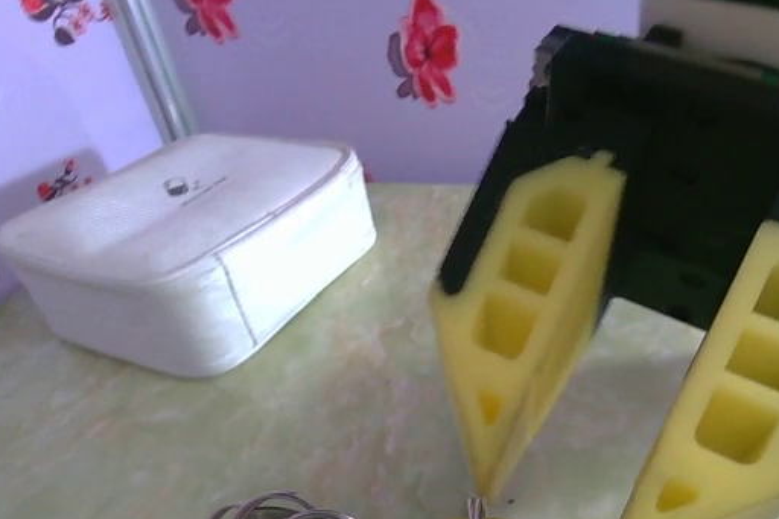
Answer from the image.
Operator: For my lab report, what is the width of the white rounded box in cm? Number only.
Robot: 29.6
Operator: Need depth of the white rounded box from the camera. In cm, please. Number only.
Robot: 41.3
